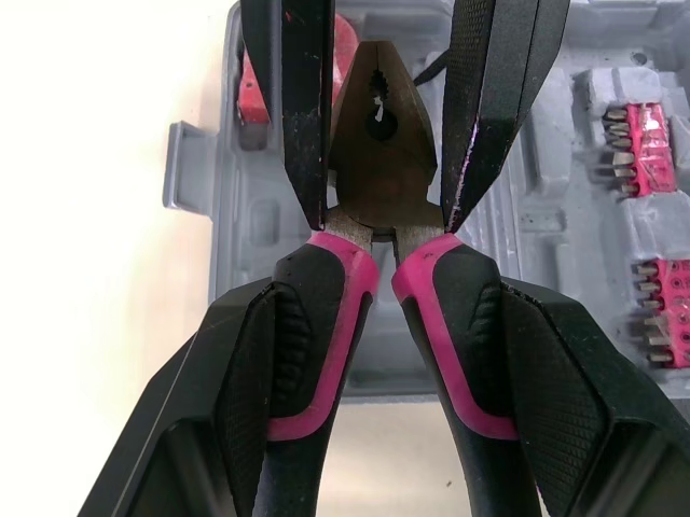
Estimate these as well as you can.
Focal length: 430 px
Query: The pliers at [382, 152] vs the spot at pixel [431, 285]: is the first one farther from the camera? Return JSON.
Result: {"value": true}
Query: I'd like to know the distance between the pliers at [382, 152] and the spot at pixel [606, 245]. (Unit: centimeters) Return JSON.
Result: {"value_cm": 14.8}
Query: Which of the spot at pixel [39, 262] and the spot at pixel [359, 134] is at the greater distance from the camera? Return JSON.
Result: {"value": "spot at pixel [39, 262]"}
Query: From this vantage point, how far off is the spot at pixel [147, 35] in centimeters? Return JSON.
Result: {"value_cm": 22.5}
